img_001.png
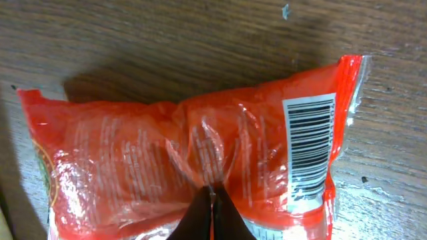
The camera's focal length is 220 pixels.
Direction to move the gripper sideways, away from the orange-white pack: right.
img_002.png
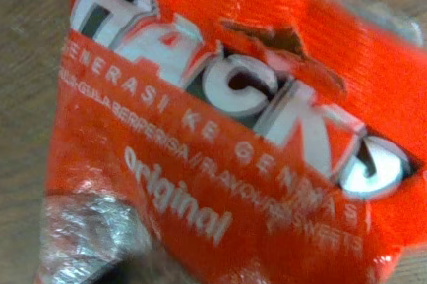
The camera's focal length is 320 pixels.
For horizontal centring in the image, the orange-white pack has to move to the left.
